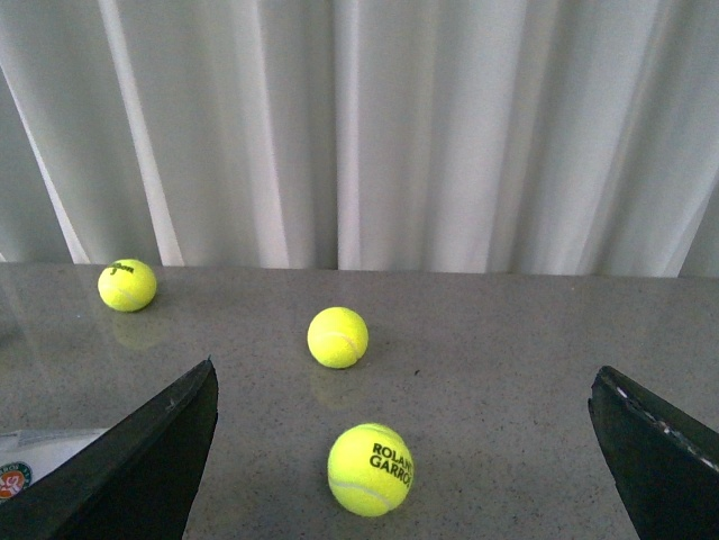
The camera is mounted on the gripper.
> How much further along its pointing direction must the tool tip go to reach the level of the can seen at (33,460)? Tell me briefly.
182 millimeters more.
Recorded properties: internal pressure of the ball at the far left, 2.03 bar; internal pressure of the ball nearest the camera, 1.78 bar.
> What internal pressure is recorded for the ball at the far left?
The recorded internal pressure of the ball at the far left is 2.03 bar.
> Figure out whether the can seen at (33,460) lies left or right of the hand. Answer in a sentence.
For the can seen at (33,460), it's left.
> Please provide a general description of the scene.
Three tennis balls rest on a dark, speckled surface in front of a pale, hanging curtain. Two black gripper fingers extend into view from the lower left and lower right. A partly hidden pale item bearing a round emblem lies at the lower left.
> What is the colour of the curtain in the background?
The curtain is a pale grey.
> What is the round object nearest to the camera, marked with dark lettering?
It is a tennis ball.
